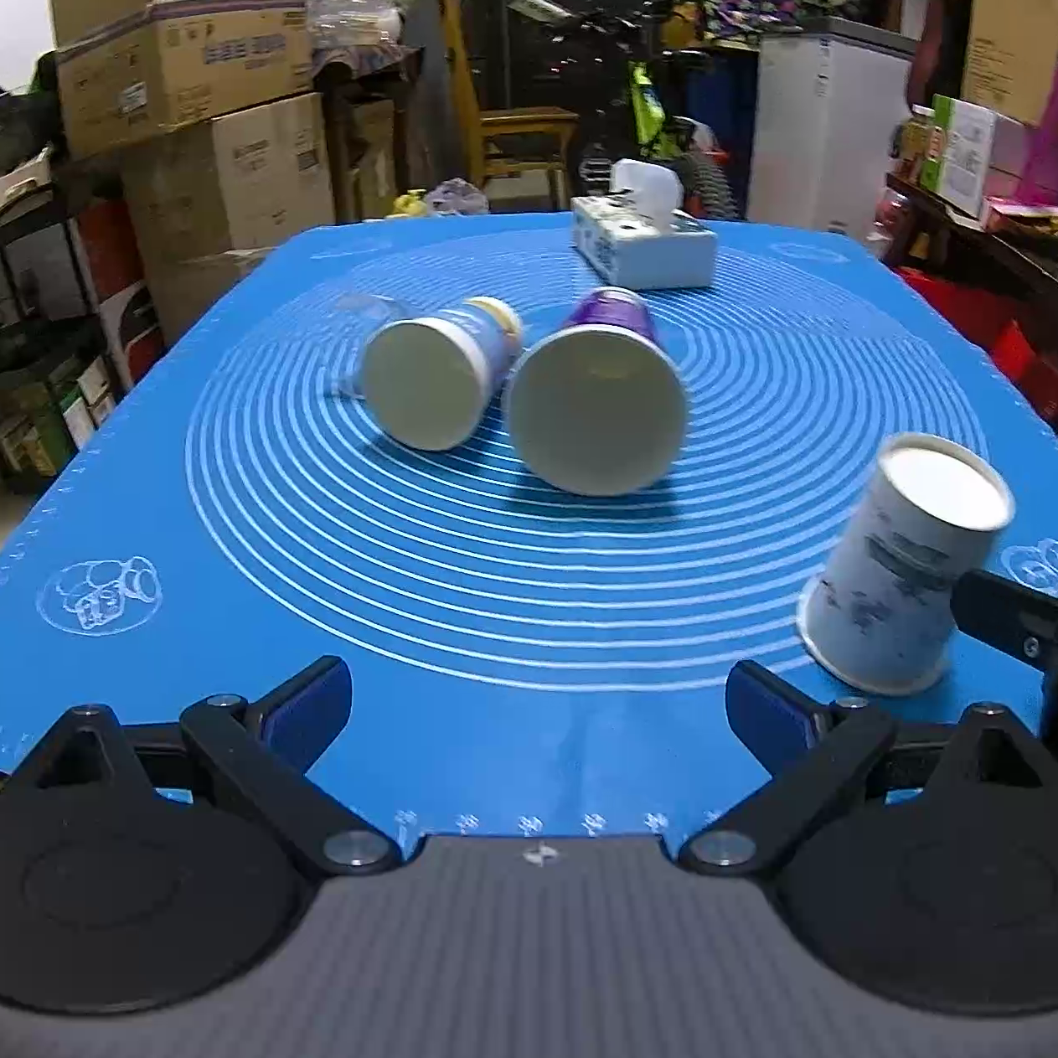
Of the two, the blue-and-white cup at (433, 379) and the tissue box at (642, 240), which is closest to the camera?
the blue-and-white cup
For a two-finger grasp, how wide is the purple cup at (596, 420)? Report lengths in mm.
80 millimetres
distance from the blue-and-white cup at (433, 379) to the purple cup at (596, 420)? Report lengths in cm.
8.4 centimetres
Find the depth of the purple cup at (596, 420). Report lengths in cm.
26.9 centimetres
